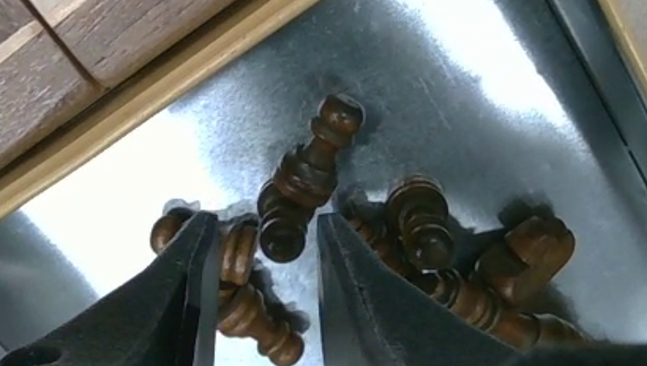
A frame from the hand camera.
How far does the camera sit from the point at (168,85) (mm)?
122 millimetres
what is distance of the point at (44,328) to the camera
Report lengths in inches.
8.0 inches
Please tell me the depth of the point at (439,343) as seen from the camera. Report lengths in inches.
3.1 inches
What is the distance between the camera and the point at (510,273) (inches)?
7.1 inches
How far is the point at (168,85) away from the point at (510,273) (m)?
0.104 metres
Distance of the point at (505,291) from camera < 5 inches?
No
